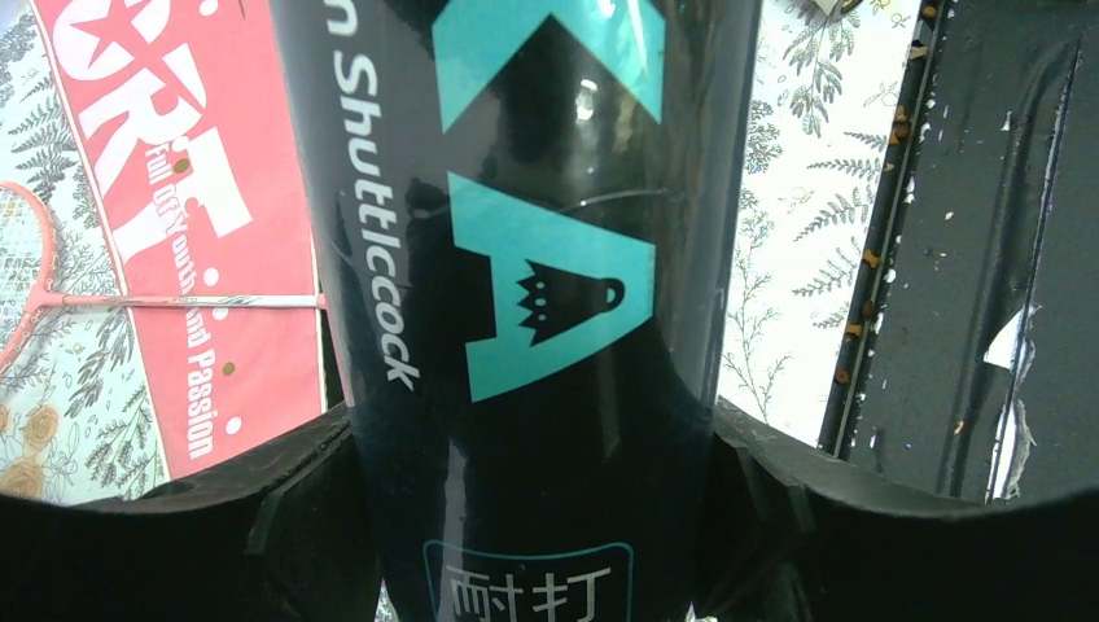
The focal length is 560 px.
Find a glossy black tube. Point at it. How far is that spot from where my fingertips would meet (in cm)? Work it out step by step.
Where the fingertips would meet: pixel (544, 387), depth: about 14.9 cm
Glossy black tube: pixel (520, 128), depth: about 5.7 cm
Ahead = object depth - fingertip depth = 5.7 - 14.9 = -9.2 cm
Right of the fingertips: about -0.1 cm
Down from the fingertips: about -3.8 cm
Straight-line distance = sqrt(ahead^2 + right^2 + down^2) = sqrt((-9.2)^2 + (-0.1)^2 + (-3.8)^2) = 10.0 cm
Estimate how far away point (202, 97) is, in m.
0.39
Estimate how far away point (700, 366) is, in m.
0.08
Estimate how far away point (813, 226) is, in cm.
29.5
